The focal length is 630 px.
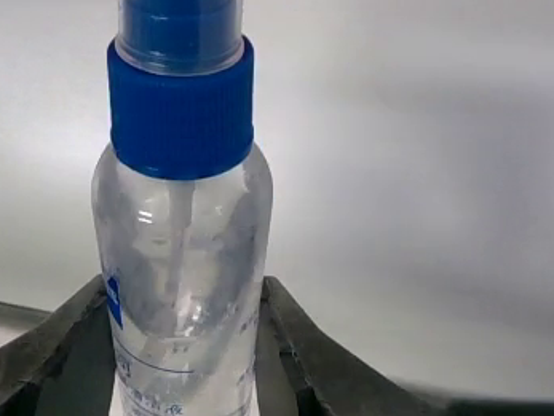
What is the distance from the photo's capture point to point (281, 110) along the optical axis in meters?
0.274

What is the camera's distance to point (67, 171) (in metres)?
0.300

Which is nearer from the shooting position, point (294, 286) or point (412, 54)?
point (412, 54)

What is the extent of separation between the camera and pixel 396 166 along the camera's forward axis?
0.906ft

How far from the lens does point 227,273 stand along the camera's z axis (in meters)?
0.116

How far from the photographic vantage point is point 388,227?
286mm

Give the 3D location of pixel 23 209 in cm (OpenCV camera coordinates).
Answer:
(-13.1, 0.1, 31.2)

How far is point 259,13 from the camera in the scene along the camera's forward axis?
0.261 metres

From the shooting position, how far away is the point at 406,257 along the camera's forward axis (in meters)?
0.290

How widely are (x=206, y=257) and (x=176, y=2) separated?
0.045m

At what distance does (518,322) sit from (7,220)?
0.254 m

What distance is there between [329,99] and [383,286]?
9.1 cm

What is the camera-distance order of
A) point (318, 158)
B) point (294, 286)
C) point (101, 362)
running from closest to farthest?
point (101, 362) < point (318, 158) < point (294, 286)

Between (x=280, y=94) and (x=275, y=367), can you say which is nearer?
(x=275, y=367)

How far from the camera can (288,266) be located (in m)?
0.301

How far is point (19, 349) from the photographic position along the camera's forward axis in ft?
0.308

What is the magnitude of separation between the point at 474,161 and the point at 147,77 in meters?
0.204

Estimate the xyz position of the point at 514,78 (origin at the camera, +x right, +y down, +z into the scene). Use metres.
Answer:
(0.093, -0.051, 0.257)

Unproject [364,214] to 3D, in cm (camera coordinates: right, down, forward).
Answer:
(3.9, 0.3, 28.6)

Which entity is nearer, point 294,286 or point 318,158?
point 318,158

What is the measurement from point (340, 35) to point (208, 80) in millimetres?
177

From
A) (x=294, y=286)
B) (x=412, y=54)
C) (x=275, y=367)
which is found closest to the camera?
(x=275, y=367)

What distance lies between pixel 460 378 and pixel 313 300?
0.079 m
